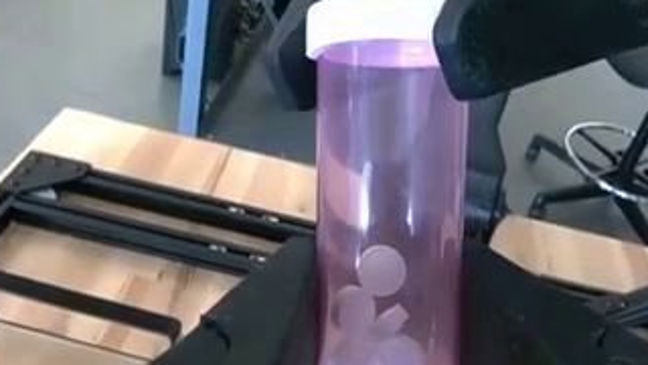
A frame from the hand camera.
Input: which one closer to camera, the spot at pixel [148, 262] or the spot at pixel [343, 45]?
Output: spot at pixel [343, 45]
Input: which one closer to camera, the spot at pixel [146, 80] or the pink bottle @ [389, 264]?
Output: pink bottle @ [389, 264]
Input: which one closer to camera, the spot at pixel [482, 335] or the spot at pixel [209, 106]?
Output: spot at pixel [482, 335]
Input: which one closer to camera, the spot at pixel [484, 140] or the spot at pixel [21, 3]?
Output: spot at pixel [484, 140]
